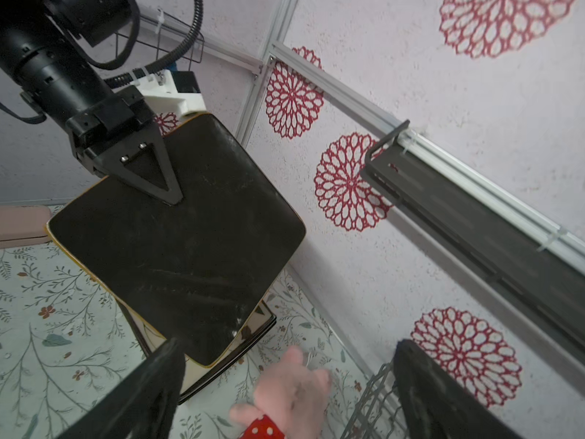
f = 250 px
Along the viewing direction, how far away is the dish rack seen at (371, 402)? ~501mm
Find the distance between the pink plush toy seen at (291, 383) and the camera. ~373mm
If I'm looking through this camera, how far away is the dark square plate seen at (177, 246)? ~263mm
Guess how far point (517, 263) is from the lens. ~315mm
